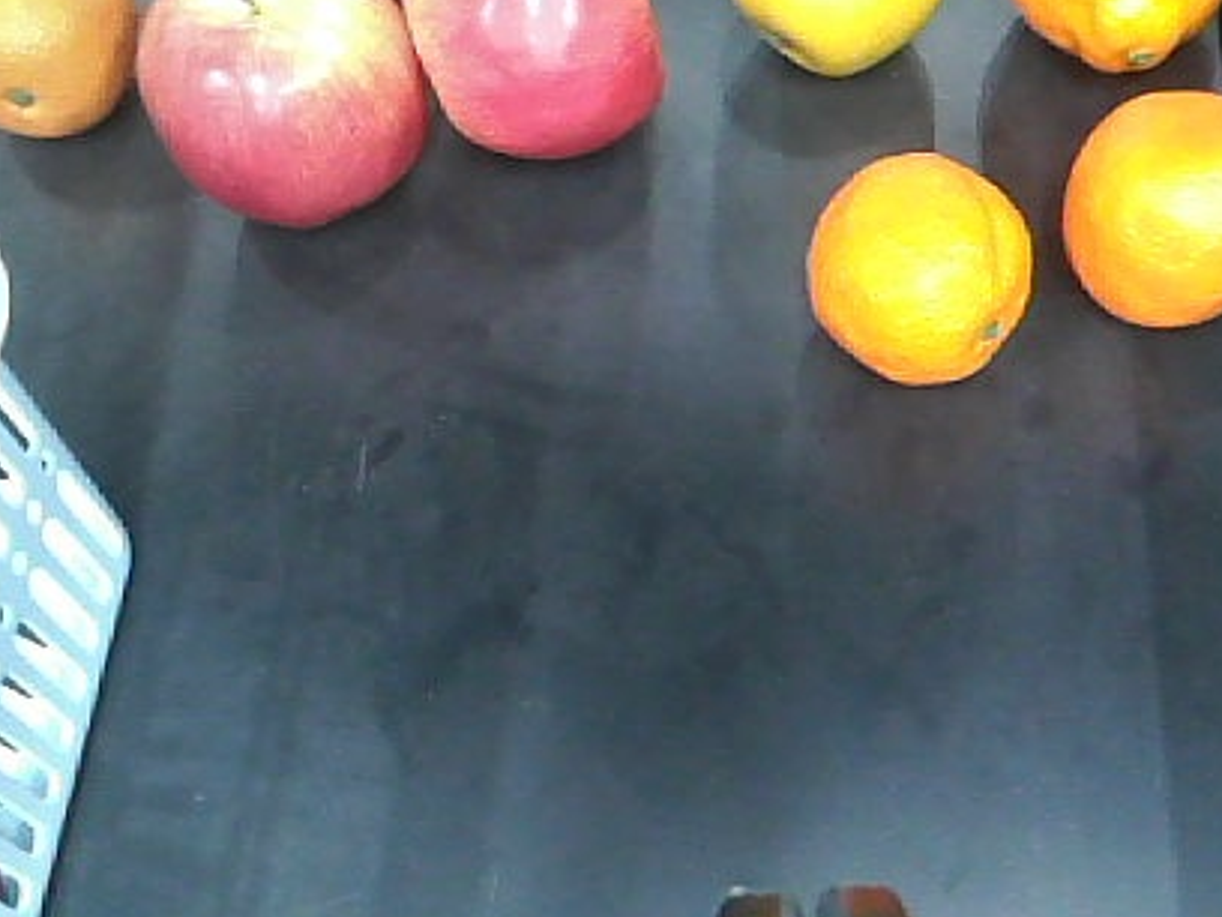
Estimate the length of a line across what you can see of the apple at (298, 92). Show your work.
Real size ≈ 9.4 cm
Endpoints: (142, 92), (426, 92)
Size in pixels = 426 - 142 = 284 px
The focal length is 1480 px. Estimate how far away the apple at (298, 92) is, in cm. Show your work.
Depth = focal length * real size / size in pixels = 1480 * 9.4 / 284 = 49.0 cm
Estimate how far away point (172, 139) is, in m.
0.52
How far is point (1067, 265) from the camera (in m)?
0.54
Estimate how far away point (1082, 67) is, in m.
0.58
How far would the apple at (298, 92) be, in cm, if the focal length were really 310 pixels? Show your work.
Depth = focal length * real size / size in pixels = 310 * 9.4 / 284 = 10.3 cm
